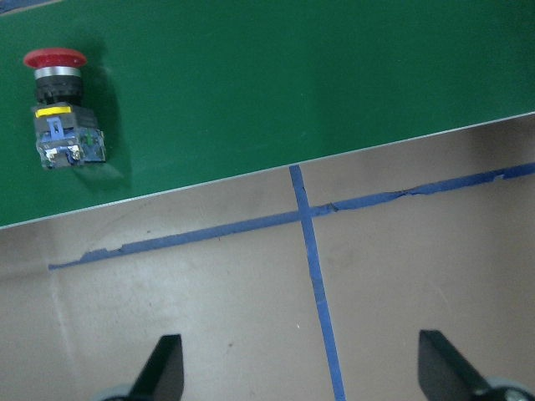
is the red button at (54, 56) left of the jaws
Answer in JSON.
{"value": true}
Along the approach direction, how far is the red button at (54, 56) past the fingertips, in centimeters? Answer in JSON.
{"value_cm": 12}
